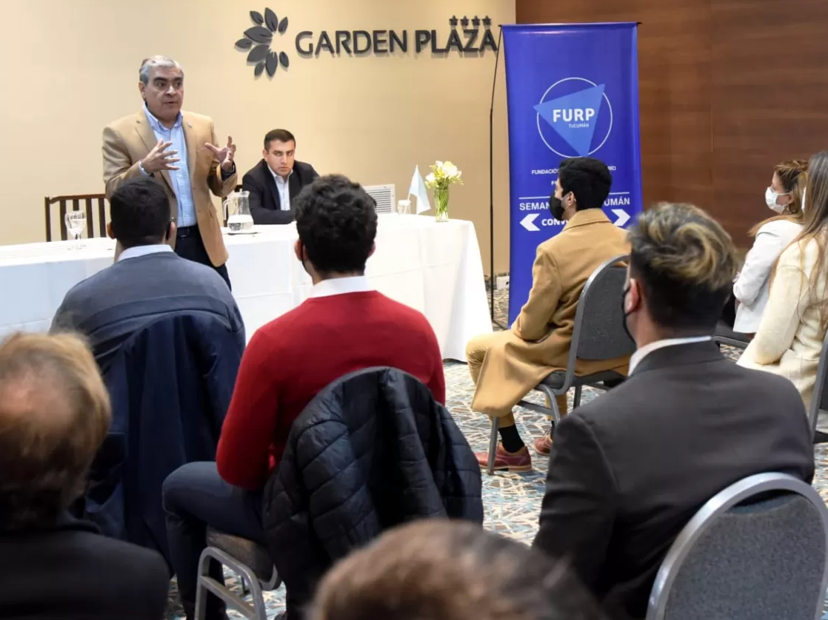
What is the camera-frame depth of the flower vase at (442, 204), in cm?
575.0
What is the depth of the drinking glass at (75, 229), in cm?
461.7
